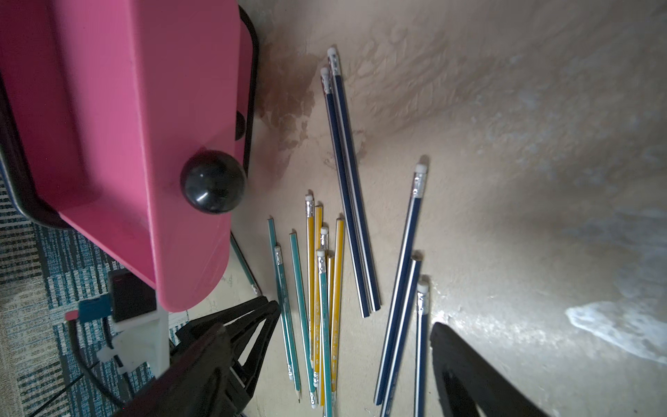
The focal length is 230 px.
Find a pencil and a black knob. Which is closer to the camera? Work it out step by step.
Pencil: at (293, 235), depth ≈ 25.1 cm
Black knob: at (212, 174), depth ≈ 11.3 cm
Comparison: 11.3 < 25.1
Closer: black knob
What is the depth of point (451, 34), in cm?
12.7
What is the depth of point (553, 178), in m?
0.108
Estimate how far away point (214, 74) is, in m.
0.115
